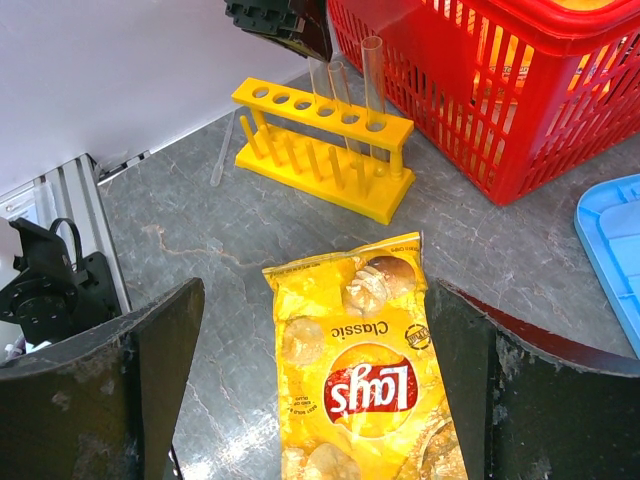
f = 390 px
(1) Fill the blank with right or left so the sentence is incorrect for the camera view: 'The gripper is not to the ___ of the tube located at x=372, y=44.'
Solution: left
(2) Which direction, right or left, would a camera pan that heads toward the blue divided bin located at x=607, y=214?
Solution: right
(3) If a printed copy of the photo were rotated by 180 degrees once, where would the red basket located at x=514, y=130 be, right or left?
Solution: left
